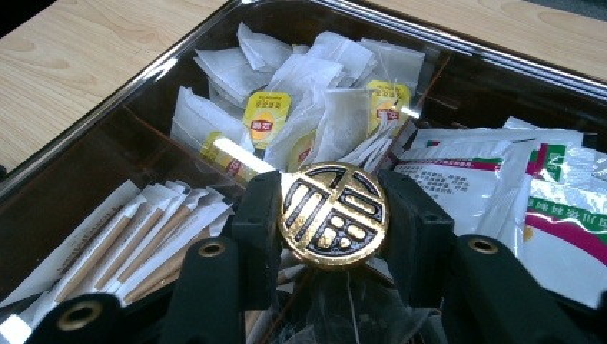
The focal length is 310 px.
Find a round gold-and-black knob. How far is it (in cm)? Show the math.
Location: (332, 215)
Edges: (333, 162), (333, 267)
Span in pixels = 267 - 162 = 105 px
Physical span: about 3.1 cm
Distance = focal length * physical span / span in pixels = 310 * 3.1 / 105 = 9.2 cm
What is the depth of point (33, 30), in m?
0.289
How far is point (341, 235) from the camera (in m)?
0.086
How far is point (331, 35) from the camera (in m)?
0.187
